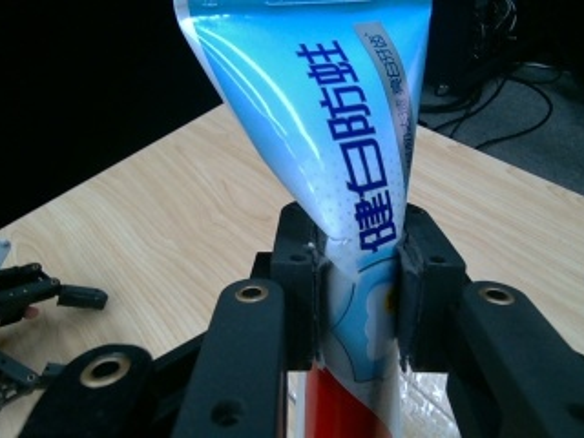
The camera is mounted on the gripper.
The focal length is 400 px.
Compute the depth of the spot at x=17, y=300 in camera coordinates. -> ~35.0 cm
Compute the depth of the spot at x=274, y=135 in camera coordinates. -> ~8.1 cm
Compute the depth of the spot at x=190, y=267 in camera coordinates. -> ~41.4 cm
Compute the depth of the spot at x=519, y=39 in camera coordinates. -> ~158.1 cm
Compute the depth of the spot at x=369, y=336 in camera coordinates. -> ~8.7 cm
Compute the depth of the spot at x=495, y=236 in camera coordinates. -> ~37.4 cm
